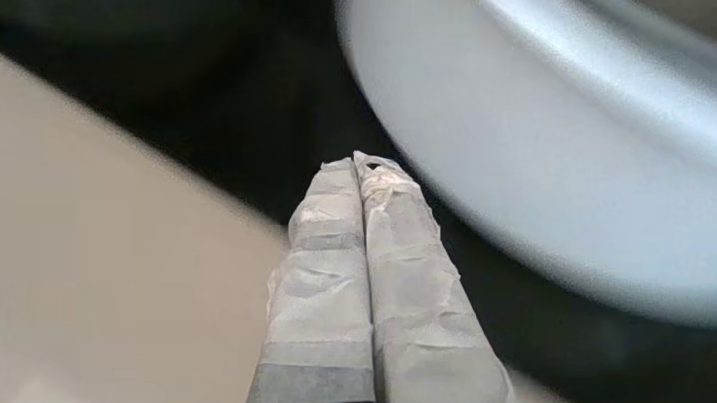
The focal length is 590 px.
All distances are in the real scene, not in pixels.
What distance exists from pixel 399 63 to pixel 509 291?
4.35 inches

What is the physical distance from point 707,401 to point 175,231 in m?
0.235

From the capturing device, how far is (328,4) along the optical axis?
0.342m

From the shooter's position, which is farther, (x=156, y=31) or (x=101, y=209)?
(x=156, y=31)

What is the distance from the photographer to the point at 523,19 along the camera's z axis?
177 mm

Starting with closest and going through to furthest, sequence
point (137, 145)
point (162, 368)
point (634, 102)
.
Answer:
point (634, 102) < point (162, 368) < point (137, 145)

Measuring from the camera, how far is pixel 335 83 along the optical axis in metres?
0.309

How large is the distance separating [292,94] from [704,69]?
181 millimetres

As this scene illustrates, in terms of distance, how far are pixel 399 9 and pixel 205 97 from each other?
106 mm

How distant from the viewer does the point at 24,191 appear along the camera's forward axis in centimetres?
24.0

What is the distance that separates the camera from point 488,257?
0.270 m

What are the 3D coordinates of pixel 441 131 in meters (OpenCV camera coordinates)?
(0.034, -0.029, 0.251)

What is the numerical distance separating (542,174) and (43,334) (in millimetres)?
197

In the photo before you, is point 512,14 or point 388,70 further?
point 388,70

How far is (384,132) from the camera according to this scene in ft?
0.974

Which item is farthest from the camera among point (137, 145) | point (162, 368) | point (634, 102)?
point (137, 145)

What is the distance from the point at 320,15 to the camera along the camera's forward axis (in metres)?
0.336

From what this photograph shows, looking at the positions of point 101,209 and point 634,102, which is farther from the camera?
point 101,209

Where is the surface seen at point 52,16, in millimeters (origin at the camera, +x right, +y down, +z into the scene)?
(-159, -96, 294)

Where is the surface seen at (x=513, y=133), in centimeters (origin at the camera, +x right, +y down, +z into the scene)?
(5.7, -2.5, 22.3)

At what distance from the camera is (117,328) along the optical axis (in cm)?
21.8

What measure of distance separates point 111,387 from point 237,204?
0.091 metres

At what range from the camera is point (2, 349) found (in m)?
0.204
